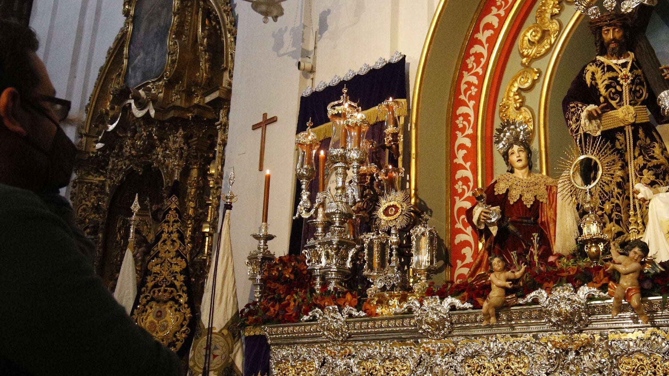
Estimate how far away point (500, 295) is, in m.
3.072
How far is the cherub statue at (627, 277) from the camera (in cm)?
270.7
